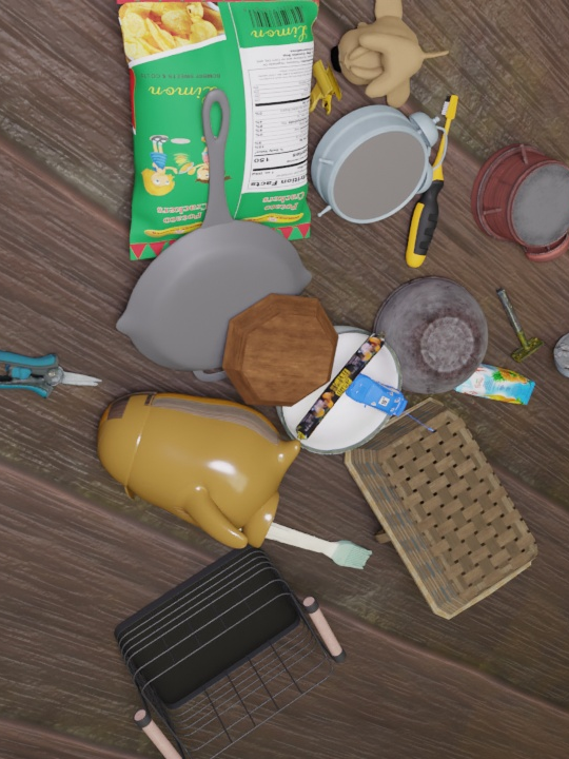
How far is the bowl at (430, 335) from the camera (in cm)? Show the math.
Opposite edges: (430, 276), (430, 394)
True size across the view ≈ 14.0 cm
Size in the image = 394 - 276 = 118 px
Focal length ≈ 970 px
Depth = focal length × true size / size in the image = 970 × 14.0 / 118 = 115.1 cm
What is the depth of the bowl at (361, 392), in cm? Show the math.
Opposite edges: (384, 343), (304, 450)
True size across the view ≈ 15.4 cm
Size in the image = √((384 - 304)² + (450 - 343)²) = 134 px
Depth = focal length × true size / size in the image = 970 × 15.4 / 134 = 111.5 cm
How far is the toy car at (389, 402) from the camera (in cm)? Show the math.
Opposite edges: (346, 388), (434, 431)
True size across the view ≈ 10.9 cm
Size in the image = √((434 - 346)² + (431 - 388)²) = 98 px
Depth = focal length × true size / size in the image = 970 × 10.9 / 98 = 107.9 cm
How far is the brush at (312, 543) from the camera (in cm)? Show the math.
Opposite edges: (269, 526), (366, 562)
True size across the view ≈ 13.2 cm
Size in the image = √((366 - 269)² + (562 - 526)²) = 103 px
Depth = focal length × true size / size in the image = 970 × 13.2 / 103 = 124.3 cm
